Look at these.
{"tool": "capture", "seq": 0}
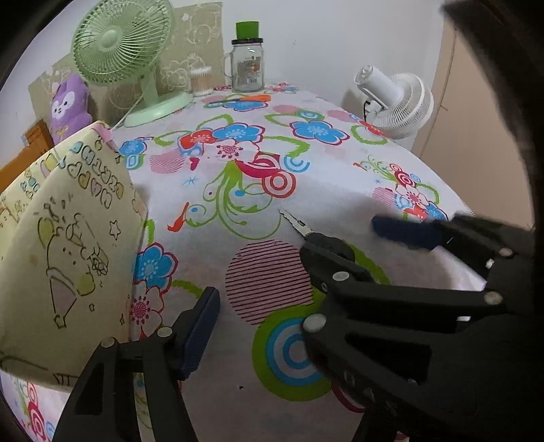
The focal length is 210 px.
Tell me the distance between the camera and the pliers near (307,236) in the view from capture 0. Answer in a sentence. Looking through the camera, the pliers near (307,236) in the view from capture 0 is about 5.9 inches away.
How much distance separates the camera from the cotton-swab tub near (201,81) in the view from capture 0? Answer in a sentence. The range from the camera to the cotton-swab tub near (201,81) in the view from capture 0 is 15.0 inches.
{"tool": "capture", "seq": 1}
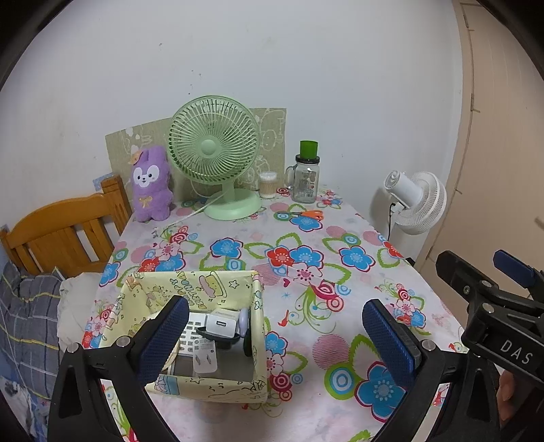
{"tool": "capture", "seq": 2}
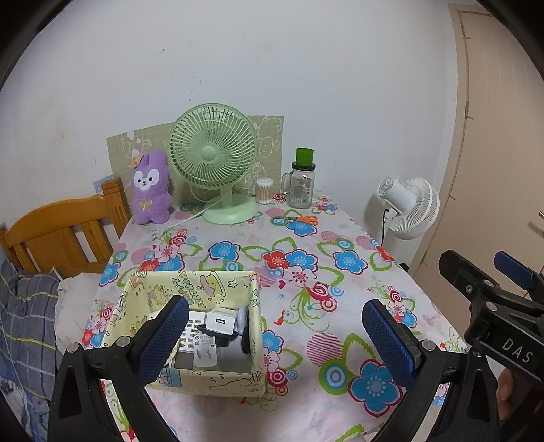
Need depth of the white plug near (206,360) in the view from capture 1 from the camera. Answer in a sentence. The white plug near (206,360) in the view from capture 1 lies at roughly 7.7 inches from the camera.
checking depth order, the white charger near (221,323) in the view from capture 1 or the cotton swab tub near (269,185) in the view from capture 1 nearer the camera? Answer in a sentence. Weighing the white charger near (221,323) in the view from capture 1 against the cotton swab tub near (269,185) in the view from capture 1 for camera distance, the nearer is the white charger.
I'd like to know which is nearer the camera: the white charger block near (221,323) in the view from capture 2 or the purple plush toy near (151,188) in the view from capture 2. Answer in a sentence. Of the white charger block near (221,323) in the view from capture 2 and the purple plush toy near (151,188) in the view from capture 2, the lower depth value goes to the white charger block.
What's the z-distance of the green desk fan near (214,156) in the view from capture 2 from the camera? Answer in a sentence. The green desk fan near (214,156) in the view from capture 2 is at a depth of 16.6 inches.
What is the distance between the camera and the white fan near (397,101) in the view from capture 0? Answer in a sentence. In camera coordinates, the white fan near (397,101) in the view from capture 0 has a depth of 19.2 inches.
